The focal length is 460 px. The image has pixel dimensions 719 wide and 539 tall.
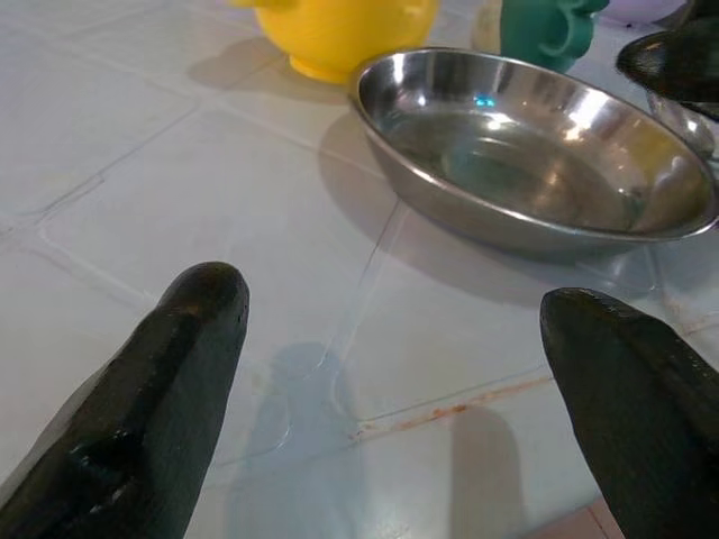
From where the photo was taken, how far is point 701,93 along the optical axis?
17.0 centimetres

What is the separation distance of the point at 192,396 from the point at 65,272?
3.77 inches

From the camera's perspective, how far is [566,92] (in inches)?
9.80

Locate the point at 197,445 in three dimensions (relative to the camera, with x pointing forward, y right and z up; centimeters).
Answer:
(7.3, -2.6, -2.9)

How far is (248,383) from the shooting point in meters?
0.120

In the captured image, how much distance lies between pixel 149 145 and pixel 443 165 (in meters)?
0.132

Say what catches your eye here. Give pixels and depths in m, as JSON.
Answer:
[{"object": "plate", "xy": [529, 168], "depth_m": 0.227}]

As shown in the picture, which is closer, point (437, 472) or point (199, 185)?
point (437, 472)

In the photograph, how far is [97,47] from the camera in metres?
0.262

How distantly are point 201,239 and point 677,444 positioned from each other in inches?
5.56

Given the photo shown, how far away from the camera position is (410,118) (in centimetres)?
23.2

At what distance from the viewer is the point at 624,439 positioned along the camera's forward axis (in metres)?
0.071

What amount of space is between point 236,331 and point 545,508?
85 millimetres

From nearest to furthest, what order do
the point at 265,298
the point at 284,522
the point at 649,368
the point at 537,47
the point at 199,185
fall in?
the point at 649,368 < the point at 284,522 < the point at 265,298 < the point at 199,185 < the point at 537,47

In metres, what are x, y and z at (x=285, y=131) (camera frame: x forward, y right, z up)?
(0.218, -0.036, 0.065)

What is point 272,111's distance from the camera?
0.230 metres

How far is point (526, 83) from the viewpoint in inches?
9.94

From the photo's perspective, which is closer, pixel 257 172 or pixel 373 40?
pixel 257 172
